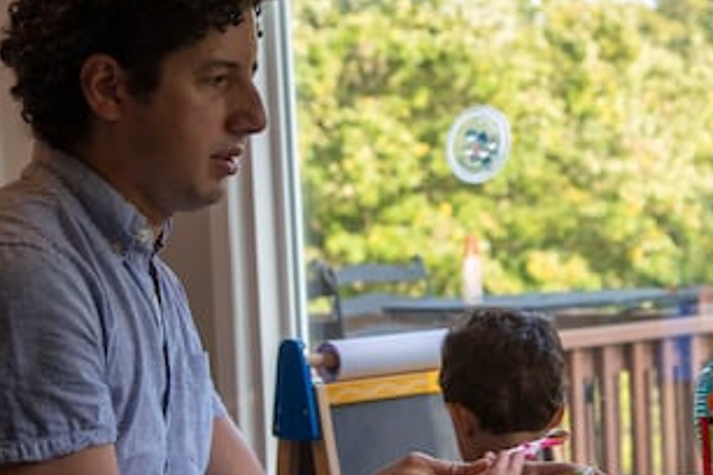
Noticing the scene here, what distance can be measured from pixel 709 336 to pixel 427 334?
1.44 metres

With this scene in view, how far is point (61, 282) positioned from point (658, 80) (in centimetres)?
331

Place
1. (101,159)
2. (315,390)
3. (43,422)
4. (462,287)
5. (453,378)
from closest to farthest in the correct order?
(43,422) → (101,159) → (453,378) → (315,390) → (462,287)

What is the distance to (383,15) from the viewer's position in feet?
14.8

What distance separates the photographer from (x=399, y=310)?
12.7 ft

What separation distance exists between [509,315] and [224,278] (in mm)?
1426

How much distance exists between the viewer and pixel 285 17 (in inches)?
138

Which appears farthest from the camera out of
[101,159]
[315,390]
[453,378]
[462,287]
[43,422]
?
[462,287]

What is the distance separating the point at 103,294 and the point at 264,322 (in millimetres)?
1951

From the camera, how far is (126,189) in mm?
1625

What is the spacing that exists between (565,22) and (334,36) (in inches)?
27.1

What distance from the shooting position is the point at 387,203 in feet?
14.4

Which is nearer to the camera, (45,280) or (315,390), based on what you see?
(45,280)

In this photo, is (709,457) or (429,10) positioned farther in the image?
(429,10)

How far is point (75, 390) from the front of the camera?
1.39 meters

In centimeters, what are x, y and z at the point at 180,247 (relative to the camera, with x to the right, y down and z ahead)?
(-38, 2, 348)

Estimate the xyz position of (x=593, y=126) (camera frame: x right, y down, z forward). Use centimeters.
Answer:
(68, -32, 455)

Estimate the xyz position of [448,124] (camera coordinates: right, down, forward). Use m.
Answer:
(0.26, -0.32, 4.55)

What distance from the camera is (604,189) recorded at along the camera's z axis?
4524mm

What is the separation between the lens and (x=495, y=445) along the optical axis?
6.70ft

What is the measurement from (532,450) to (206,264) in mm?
1929

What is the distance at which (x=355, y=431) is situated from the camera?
112 inches

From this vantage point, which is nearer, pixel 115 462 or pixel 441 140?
pixel 115 462
